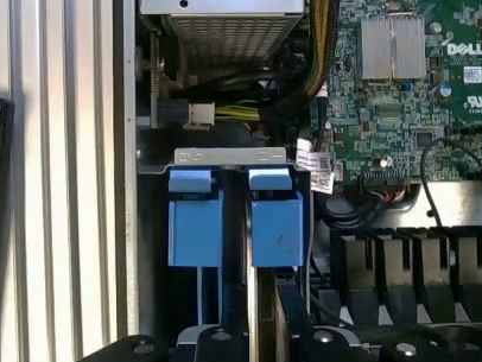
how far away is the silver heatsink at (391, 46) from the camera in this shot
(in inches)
12.4 in
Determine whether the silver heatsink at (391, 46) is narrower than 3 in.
yes
